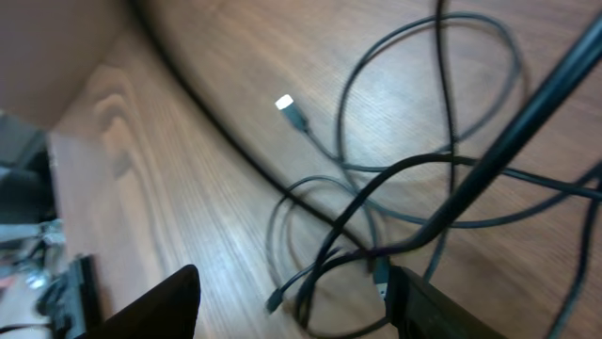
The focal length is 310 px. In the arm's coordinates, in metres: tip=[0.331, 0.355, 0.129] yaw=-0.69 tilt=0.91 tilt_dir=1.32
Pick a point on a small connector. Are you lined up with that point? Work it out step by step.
Small connector: at (285, 104)
Spot straight below the gripper: (395, 284)
Error right in the image ≈ -0.087 m
Error up in the image ≈ 0.165 m
Image right, in the arm's axes = (cos(yaw), sin(yaw)) = (cos(-0.69), sin(-0.69)) = (0.771, -0.637)
Image up, in the arm's axes = (-sin(yaw), cos(yaw)) = (0.637, 0.771)
Move = error right · image right + error up · image up = -0.087 · (0.771, -0.637) + 0.165 · (0.637, 0.771) = (0.038, 0.183) m
Target = tip + move = (0.331, 0.355) + (0.038, 0.183) = (0.369, 0.538) m
Length of the move = √(0.038² + 0.183²) = 0.187 m
Lined up (within 0.02 m)? 0.187 ≥ 0.02, so no
